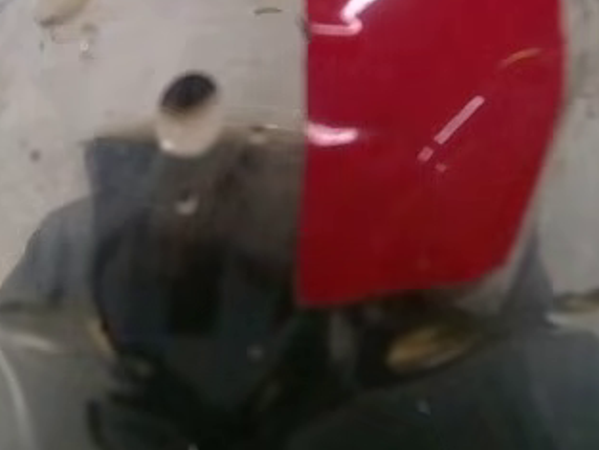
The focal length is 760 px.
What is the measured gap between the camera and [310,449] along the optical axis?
0.06 metres

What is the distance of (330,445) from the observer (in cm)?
6.0

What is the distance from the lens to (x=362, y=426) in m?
0.06

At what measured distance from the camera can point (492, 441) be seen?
0.07 meters
